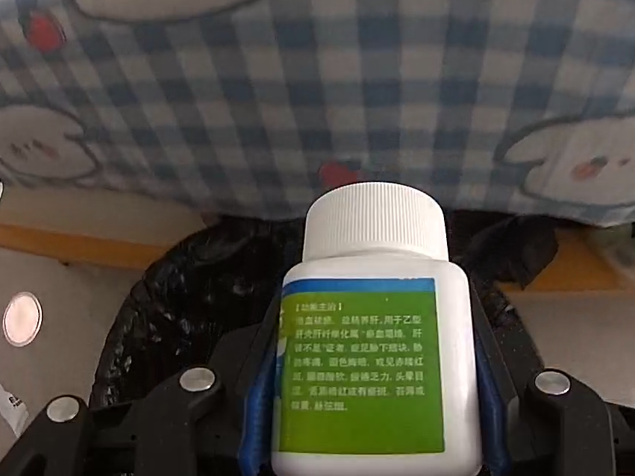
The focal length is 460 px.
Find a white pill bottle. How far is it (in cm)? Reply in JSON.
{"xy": [374, 404], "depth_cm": 7.5}
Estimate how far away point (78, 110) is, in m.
0.195
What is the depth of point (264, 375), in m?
0.078
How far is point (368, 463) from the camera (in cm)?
6.9
